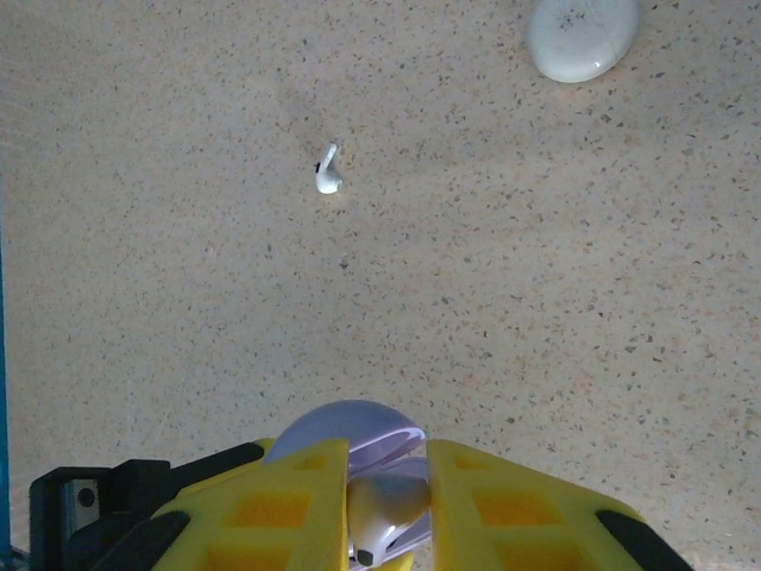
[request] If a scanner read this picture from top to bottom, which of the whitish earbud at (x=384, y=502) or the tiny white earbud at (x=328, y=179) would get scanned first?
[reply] the tiny white earbud
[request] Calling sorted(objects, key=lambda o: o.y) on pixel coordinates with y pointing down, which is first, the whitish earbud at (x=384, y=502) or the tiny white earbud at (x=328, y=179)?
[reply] the tiny white earbud
